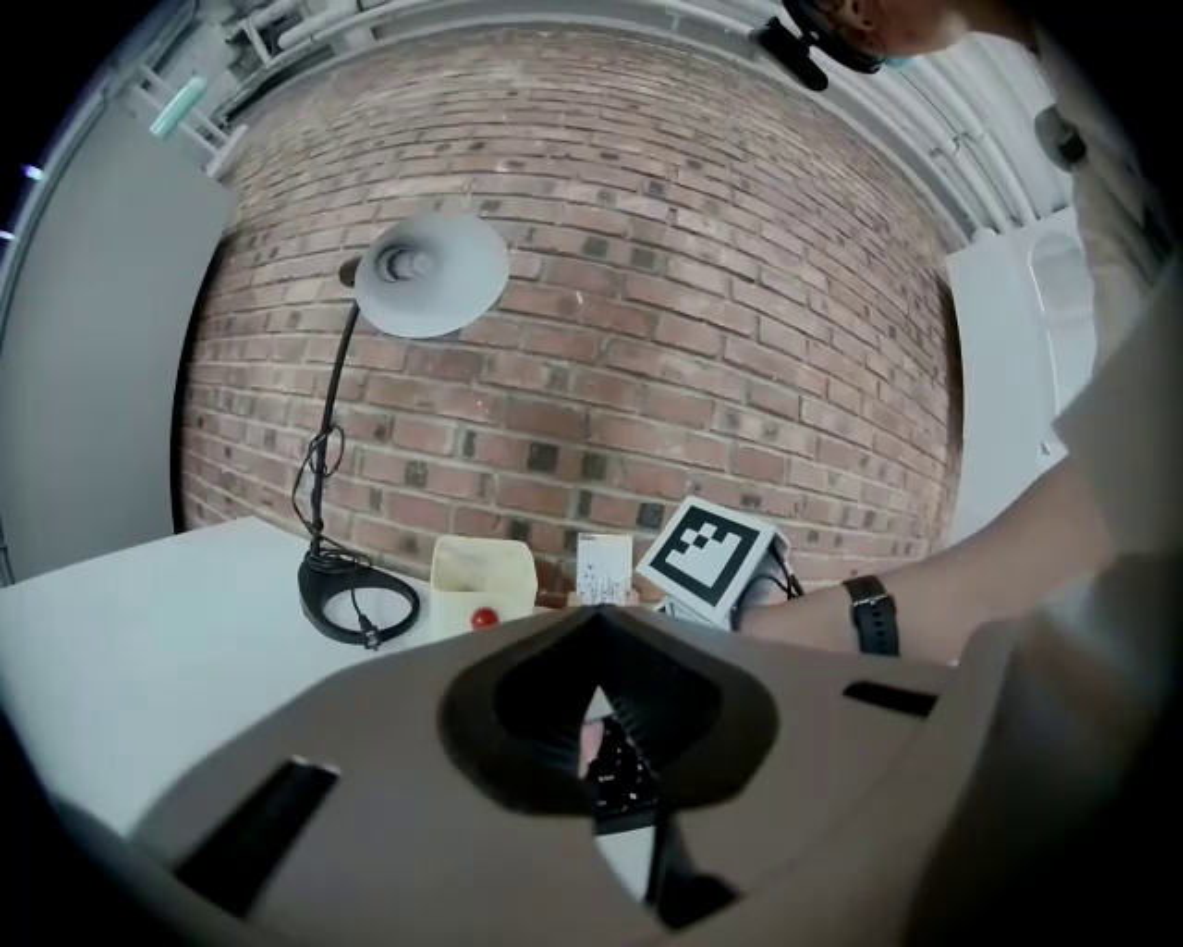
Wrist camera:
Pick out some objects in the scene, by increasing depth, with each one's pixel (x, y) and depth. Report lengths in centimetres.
- desk lamp: [435, 274]; 24.2 cm
- yellow square container: [468, 576]; 31.0 cm
- white paper card: [603, 561]; 38.2 cm

